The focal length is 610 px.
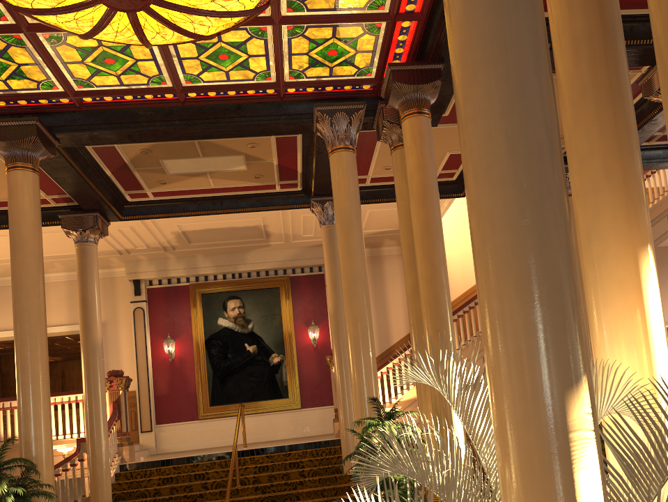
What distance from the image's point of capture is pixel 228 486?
8.83m

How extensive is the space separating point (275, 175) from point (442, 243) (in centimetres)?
464

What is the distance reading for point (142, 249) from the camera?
579 inches

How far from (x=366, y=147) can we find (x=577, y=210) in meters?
7.29

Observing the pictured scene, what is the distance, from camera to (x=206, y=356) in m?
15.3

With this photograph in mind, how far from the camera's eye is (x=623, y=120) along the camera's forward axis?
305 cm

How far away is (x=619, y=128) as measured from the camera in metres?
3.03

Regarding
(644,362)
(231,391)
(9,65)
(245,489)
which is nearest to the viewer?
(644,362)

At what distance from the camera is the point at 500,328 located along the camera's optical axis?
1.97 metres

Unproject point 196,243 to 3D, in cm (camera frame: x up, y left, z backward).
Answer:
(13, 319, -1460)

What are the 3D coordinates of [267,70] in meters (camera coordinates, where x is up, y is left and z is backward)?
(2.13, 0.81, -7.87)

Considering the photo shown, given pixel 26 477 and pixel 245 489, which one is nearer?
pixel 26 477

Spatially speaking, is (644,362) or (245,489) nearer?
(644,362)

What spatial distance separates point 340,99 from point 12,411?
14012 millimetres

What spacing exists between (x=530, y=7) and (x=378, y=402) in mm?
5160

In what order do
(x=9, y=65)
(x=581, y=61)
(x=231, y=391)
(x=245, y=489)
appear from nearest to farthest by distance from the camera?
(x=581, y=61), (x=9, y=65), (x=245, y=489), (x=231, y=391)

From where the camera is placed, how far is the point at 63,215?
10.9m

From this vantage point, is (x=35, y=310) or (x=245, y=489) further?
(x=245, y=489)

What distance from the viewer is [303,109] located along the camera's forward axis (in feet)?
27.9

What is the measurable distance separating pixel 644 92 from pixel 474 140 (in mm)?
7137

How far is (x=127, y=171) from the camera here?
10269 mm

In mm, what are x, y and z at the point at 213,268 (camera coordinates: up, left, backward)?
(-472, 2998, -15542)

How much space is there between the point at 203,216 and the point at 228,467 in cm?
511
